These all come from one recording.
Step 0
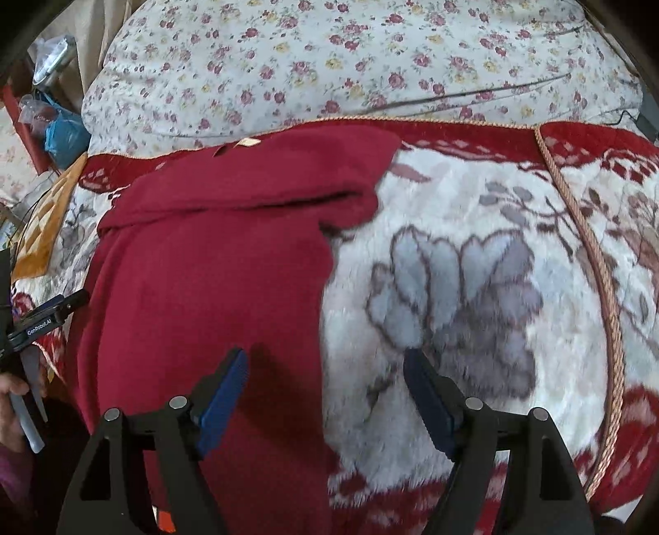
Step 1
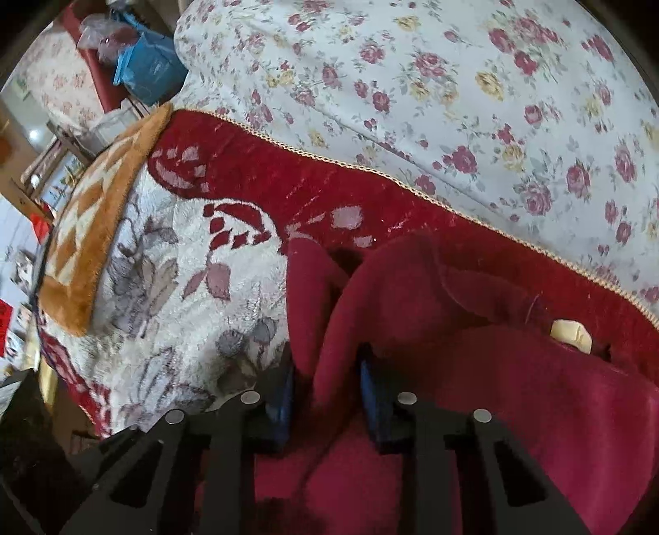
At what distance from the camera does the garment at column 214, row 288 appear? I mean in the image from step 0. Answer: 157 millimetres
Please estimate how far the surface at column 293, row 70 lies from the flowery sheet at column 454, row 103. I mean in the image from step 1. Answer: 194 millimetres
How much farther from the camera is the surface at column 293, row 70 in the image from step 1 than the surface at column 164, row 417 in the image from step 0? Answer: 164 millimetres
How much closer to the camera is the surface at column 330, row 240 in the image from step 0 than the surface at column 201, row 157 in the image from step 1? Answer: 100 millimetres
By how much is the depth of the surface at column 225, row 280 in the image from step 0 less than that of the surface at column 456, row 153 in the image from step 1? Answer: 25 millimetres
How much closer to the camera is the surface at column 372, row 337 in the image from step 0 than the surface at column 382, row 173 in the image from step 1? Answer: 108 millimetres
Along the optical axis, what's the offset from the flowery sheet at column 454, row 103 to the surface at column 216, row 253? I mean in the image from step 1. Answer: 110 millimetres
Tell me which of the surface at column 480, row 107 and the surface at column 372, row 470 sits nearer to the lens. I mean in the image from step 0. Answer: the surface at column 372, row 470
